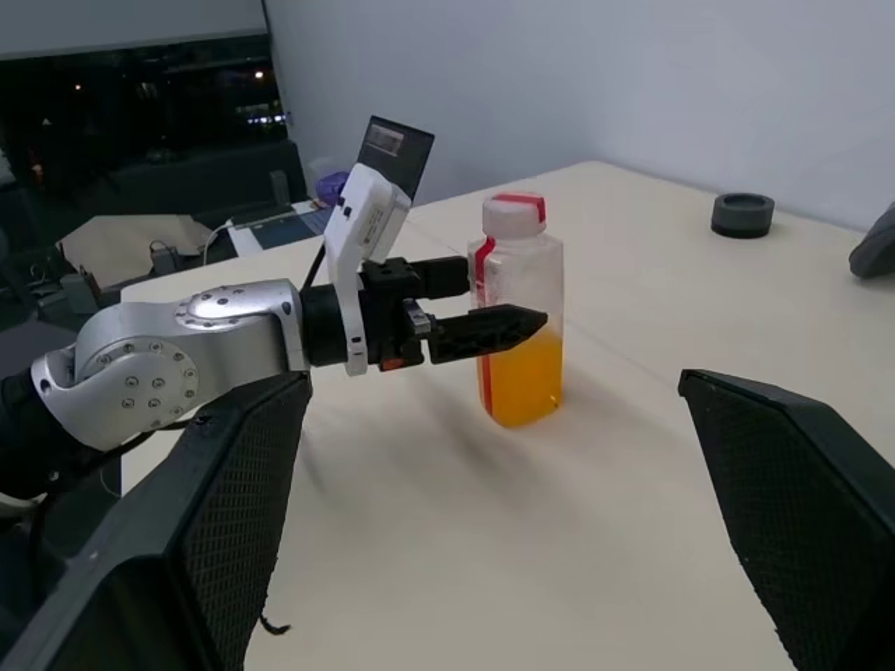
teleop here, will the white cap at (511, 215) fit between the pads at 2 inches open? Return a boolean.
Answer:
True
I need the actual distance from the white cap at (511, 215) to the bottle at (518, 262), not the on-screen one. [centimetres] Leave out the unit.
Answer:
2.7
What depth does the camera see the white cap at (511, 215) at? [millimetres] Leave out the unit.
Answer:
322
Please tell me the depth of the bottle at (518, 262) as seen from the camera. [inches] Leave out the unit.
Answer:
12.9
